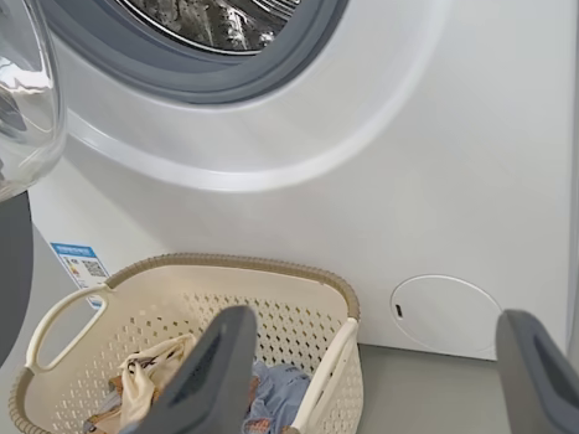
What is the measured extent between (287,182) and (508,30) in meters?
0.23

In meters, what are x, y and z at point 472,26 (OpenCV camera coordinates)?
(0.112, -0.117, 0.369)

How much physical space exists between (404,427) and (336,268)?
0.16 metres

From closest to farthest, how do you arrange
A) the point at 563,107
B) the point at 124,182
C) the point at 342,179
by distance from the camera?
the point at 563,107
the point at 342,179
the point at 124,182

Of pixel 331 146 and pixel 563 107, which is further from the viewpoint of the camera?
pixel 331 146

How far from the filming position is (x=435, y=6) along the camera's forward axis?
0.38 meters

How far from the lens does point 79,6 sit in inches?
20.71

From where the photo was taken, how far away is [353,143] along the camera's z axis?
472mm

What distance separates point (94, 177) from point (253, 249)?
0.17 m

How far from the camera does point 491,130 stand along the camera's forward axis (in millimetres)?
407

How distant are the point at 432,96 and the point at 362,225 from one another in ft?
0.46

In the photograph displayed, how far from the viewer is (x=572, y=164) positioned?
1.310 ft

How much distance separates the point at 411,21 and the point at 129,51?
0.25m

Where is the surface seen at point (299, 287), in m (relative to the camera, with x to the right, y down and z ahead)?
(0.010, 0.064, 0.576)

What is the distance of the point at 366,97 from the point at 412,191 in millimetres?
80

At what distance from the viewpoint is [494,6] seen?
1.168 ft

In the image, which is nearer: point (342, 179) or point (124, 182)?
point (342, 179)

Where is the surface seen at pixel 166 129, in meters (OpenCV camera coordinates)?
(-0.107, -0.078, 0.562)

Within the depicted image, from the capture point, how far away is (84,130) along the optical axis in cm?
59.1

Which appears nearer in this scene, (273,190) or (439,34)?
(439,34)

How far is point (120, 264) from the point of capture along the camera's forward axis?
70.4 cm

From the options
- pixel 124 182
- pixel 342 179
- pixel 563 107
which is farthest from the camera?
pixel 124 182

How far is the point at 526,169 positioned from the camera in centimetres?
41.3
